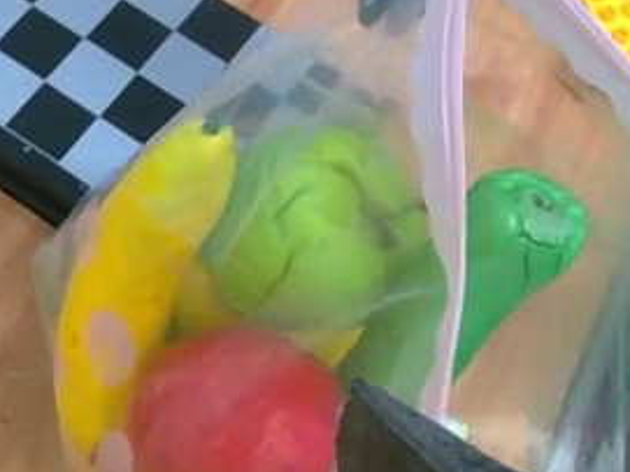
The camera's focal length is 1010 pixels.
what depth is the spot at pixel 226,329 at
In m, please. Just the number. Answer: 0.309
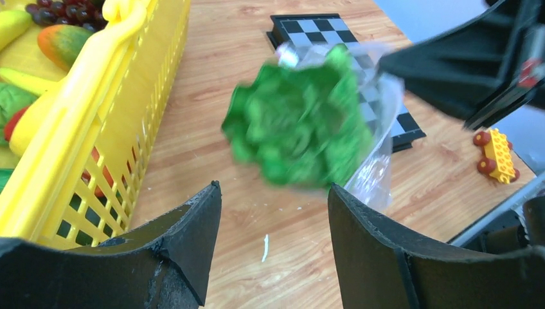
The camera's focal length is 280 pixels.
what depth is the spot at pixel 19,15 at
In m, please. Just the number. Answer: 0.390
